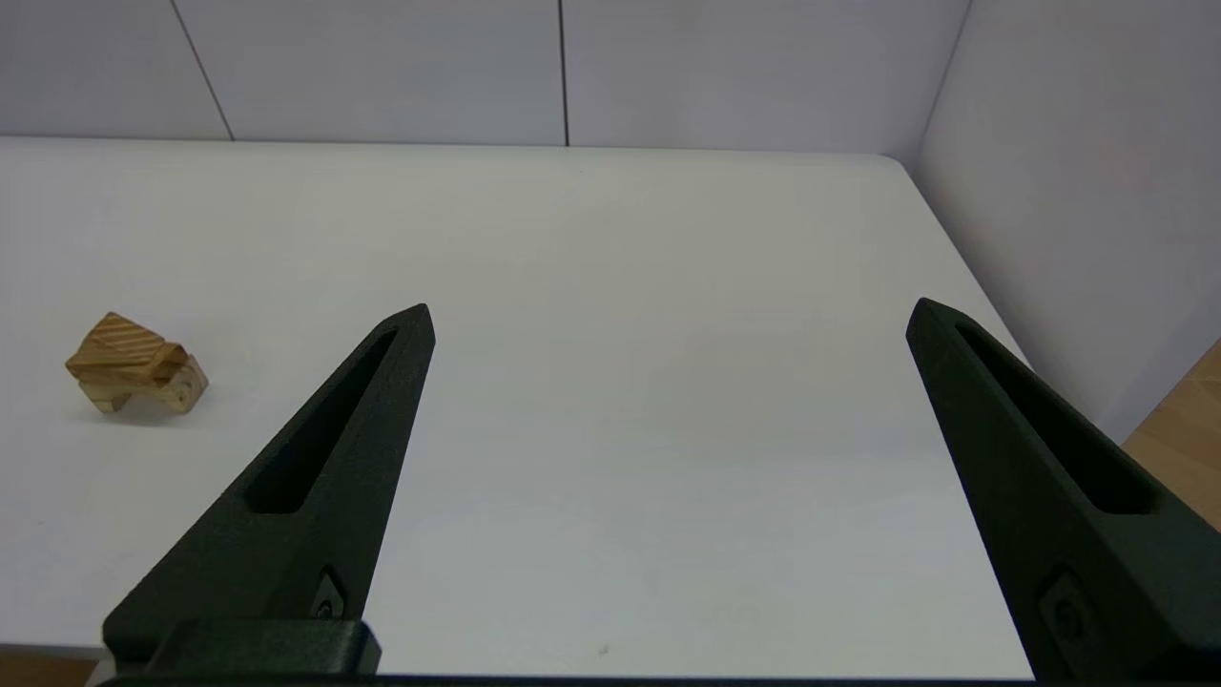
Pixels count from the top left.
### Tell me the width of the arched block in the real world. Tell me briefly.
About 3.2 in.

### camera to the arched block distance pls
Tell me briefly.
Approximately 16.8 in.

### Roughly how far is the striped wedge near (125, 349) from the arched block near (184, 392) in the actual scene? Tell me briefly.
Somewhere around 1.8 in.

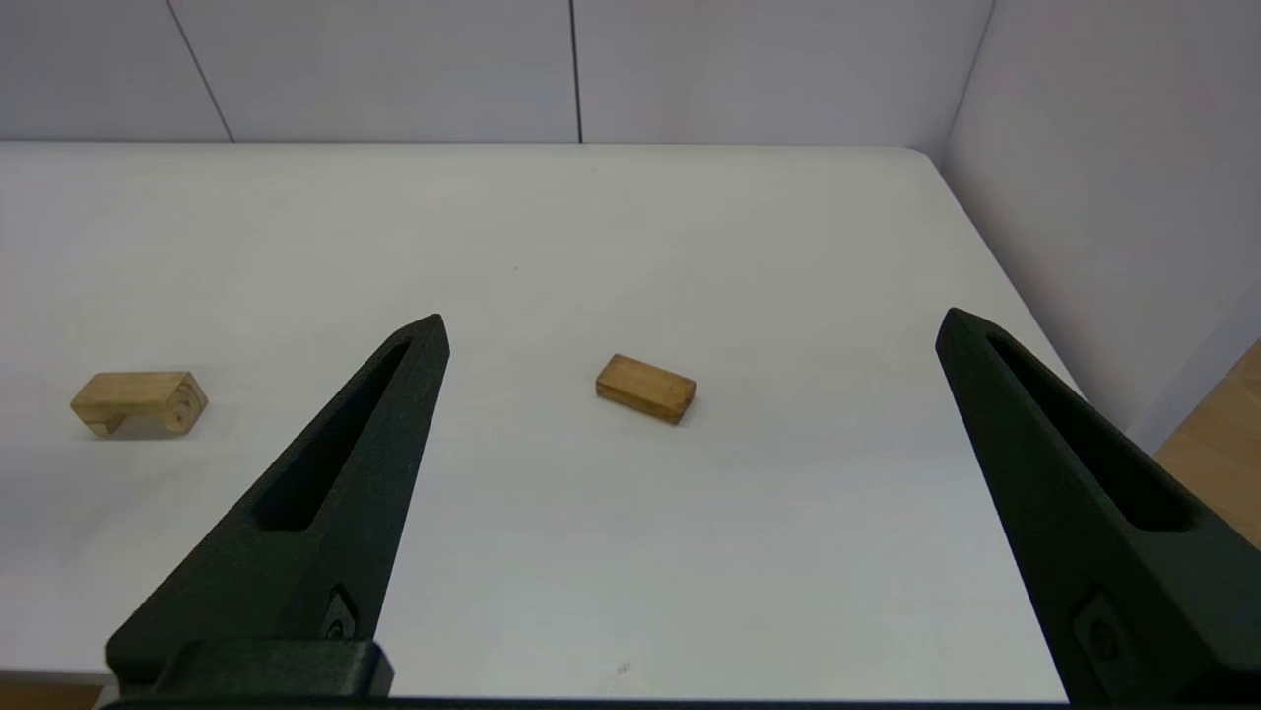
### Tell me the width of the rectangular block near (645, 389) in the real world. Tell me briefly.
About 1.3 in.

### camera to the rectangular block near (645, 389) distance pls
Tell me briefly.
Approximately 17.1 in.

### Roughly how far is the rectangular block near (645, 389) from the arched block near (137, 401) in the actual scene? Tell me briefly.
Somewhere around 13.0 in.

